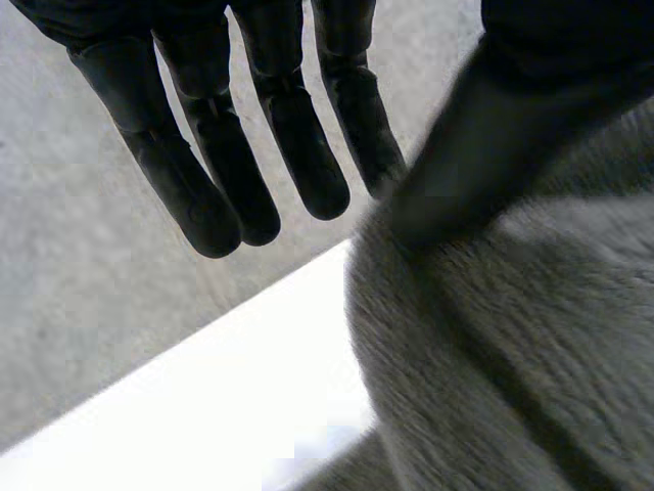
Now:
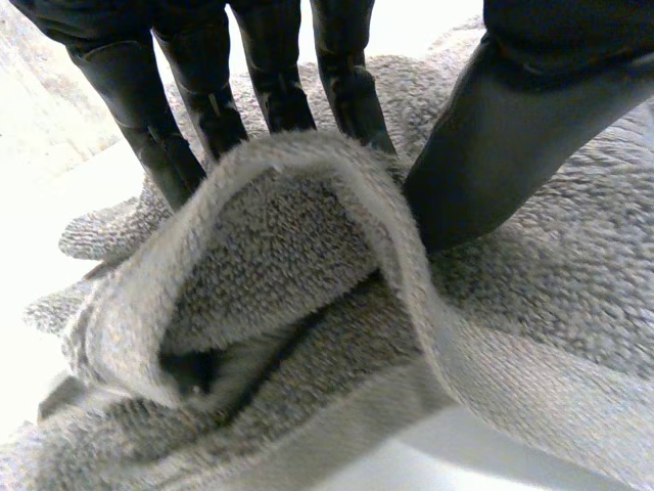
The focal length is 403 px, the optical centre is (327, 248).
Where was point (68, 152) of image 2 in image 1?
[208, 305]
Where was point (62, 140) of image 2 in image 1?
[204, 292]
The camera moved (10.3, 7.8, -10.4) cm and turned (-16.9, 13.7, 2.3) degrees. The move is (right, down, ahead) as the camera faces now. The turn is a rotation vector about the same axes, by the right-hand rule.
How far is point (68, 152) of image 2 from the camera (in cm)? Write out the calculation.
Match in image 1: (208, 305)
Lens distortion: small
Without the rotation = (208, 305) rotated by (16.9, -13.7, -2.3) degrees = (93, 192)
Disparity in y = 192 - 152 = 40 px
Pixels from centre = 192 - 248 = -56 px
Depth = (focal length · move down - pixels from centre · move ahead) / disparity = (403 · 7.8 - (-56) · (-10.4)) / 40 = (3143.4 - 582.4) / 40 = 2561 / 40 = 64.0 cm
